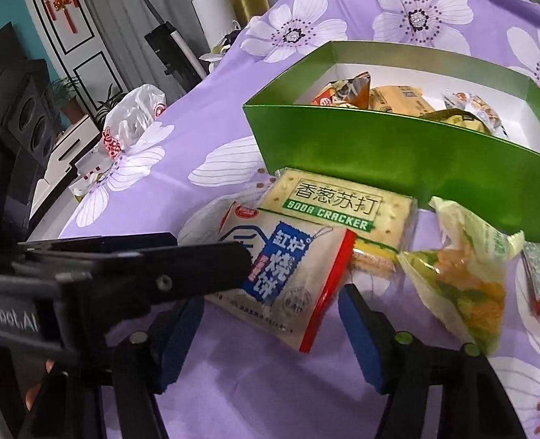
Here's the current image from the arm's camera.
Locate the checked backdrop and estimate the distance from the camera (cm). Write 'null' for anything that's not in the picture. null
Where in the image do you see the white plastic bag, and how far from the camera (in cm)? Write 'null' for anything that's not in the picture. (130, 120), 62.8 cm
Quick one: depth of pixel (296, 239)? 14.2 cm or so.
At which pixel can you see a yellow-green snack bag, and how far away, in cm? Write 'null' for anything that's not in the picture. (464, 279), 8.4 cm
